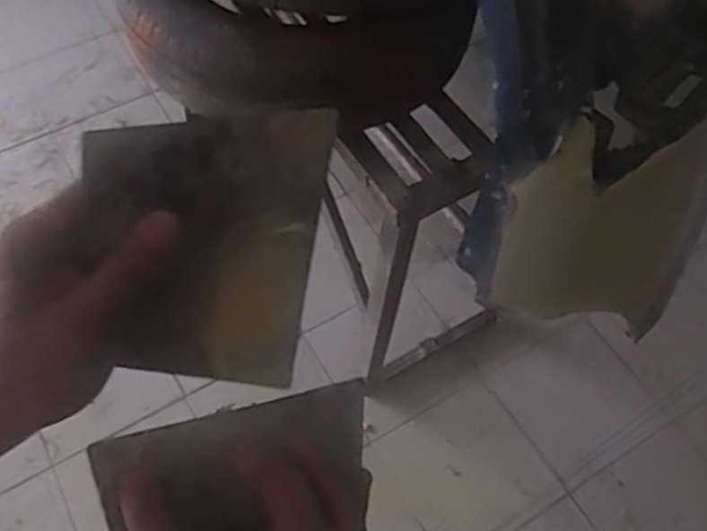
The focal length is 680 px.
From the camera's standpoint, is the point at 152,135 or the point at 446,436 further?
the point at 446,436

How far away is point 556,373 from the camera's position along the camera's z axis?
1.53 meters

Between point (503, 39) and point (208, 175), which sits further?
point (503, 39)

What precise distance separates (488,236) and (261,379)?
492mm

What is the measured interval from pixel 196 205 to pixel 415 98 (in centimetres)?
81.1

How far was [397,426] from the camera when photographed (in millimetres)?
1458

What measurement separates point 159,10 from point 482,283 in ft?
1.93

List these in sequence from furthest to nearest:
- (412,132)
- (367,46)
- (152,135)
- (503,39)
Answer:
1. (412,132)
2. (367,46)
3. (503,39)
4. (152,135)

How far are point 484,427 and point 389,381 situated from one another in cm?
22.6

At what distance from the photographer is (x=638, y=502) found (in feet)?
4.61

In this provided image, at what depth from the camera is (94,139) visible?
10.22 inches

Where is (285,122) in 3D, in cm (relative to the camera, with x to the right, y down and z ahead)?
(-2.7, -5.7, 27.3)

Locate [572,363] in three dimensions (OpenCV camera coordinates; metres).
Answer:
(0.496, 0.222, 1.541)

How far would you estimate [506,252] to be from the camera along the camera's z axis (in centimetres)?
77.4

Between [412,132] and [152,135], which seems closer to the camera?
[152,135]

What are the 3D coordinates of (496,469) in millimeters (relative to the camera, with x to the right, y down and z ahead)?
(299, 427, 1426)

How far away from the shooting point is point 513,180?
0.73 m

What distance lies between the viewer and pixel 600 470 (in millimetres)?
1431

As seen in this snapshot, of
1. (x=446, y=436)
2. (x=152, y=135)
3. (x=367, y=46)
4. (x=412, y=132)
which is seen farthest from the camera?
(x=446, y=436)

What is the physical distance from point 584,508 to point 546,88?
99.8 cm

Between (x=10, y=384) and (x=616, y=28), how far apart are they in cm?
74.1

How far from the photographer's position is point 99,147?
0.26 metres

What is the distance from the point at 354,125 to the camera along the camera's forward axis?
1.01 metres
